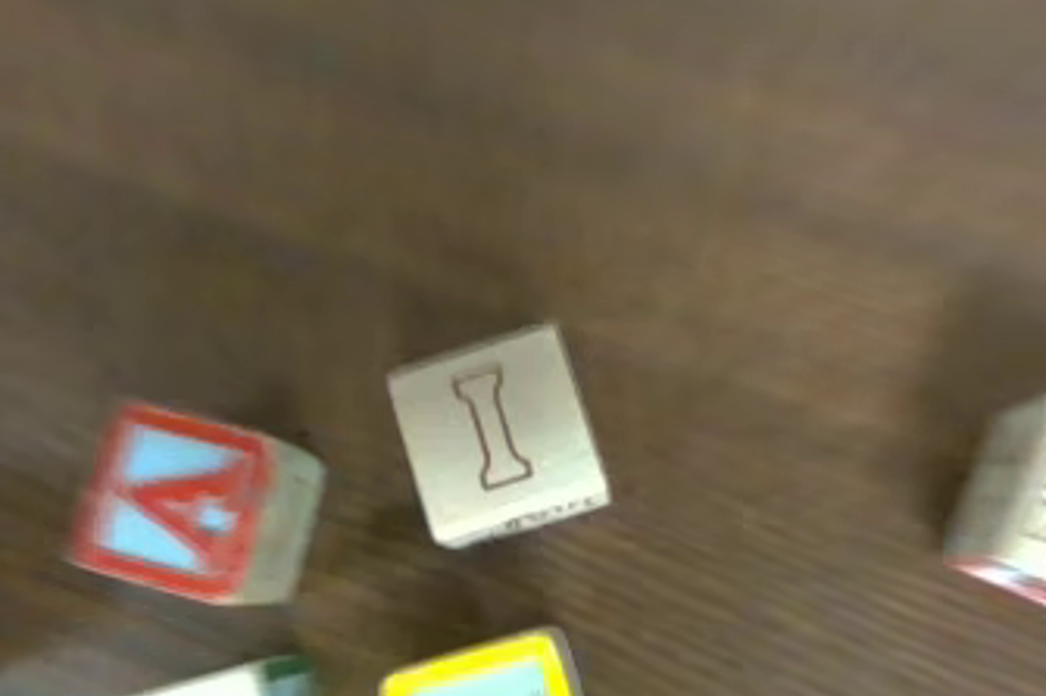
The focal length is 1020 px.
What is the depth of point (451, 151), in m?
0.210
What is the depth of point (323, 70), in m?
0.215
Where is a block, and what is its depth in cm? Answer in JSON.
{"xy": [491, 410], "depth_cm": 17.1}
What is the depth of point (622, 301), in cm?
20.4
